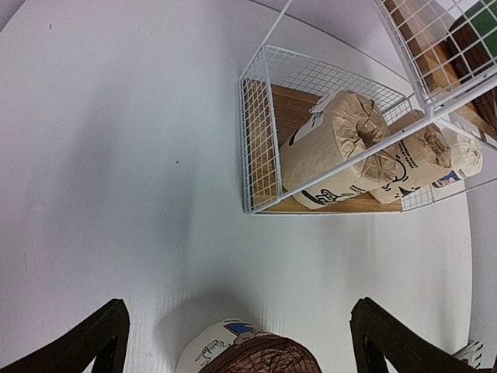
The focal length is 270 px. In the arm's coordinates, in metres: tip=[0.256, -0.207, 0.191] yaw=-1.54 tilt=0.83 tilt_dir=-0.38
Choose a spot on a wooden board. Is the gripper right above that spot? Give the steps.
Wooden board: at (293, 104)
Spot straight below the gripper: (168, 280)
Offset right in the image: about 0.163 m
Offset up in the image: about 0.246 m
Image right, in the arm's axes = (cos(yaw), sin(yaw)) = (cos(-1.54), sin(-1.54)) = (0.031, -1.000)
Image up, in the arm's axes = (-sin(yaw), cos(yaw)) = (1.000, 0.031)
Move = offset right * image right + offset up * image up = 0.163 * (0.031, -1.000) + 0.246 * (1.000, 0.031) = (0.251, -0.155) m
Target = tip + move = (0.256, -0.207) + (0.251, -0.155) = (0.507, -0.362) m
Length of the move = sqrt(0.251^2 + (-0.155)^2) = 0.295 m
Lined up (within 0.02 m)? 0.295 >= 0.02, so no
